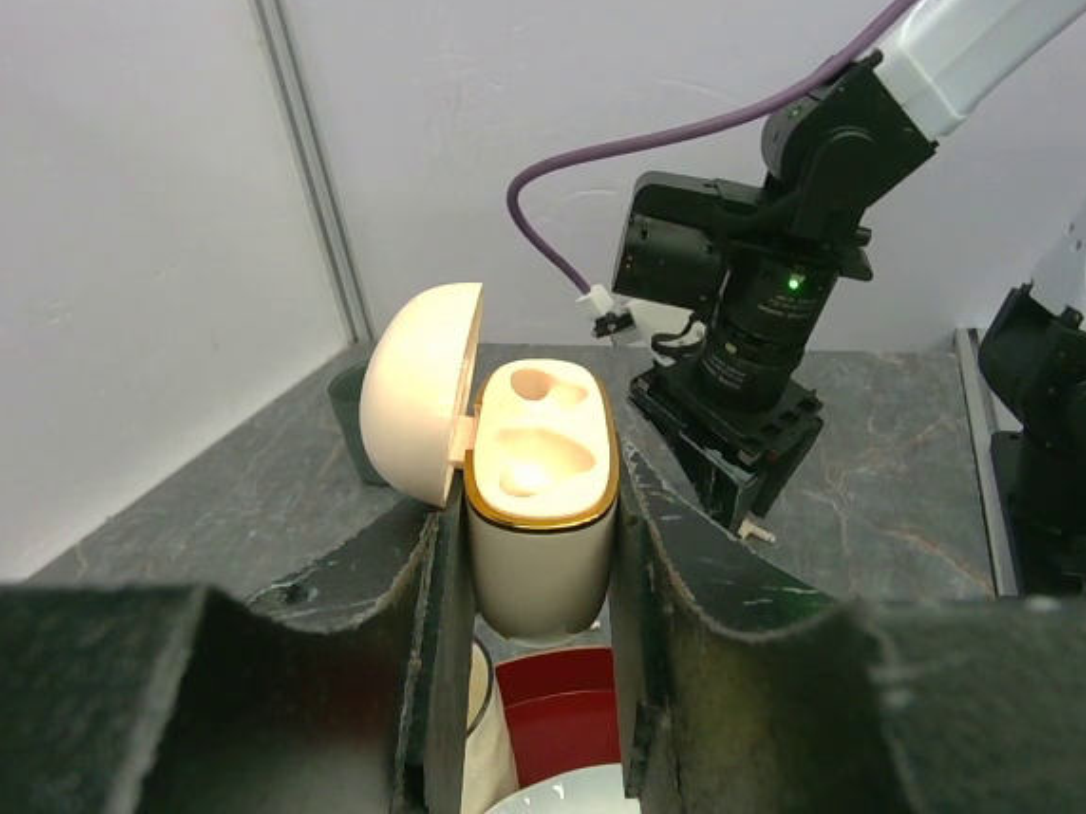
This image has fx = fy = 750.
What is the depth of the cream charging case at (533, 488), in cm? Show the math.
Real size: about 5.5 cm
Edges: (403, 308), (607, 589)
Size in pixels = sqrt((607 - 403)^2 + (589 - 308)^2) = 347 px
Depth = focal length * real size / size in pixels = 750 * 5.5 / 347 = 11.9 cm
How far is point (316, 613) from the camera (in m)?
0.068
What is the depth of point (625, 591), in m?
0.100
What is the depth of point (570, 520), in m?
0.100
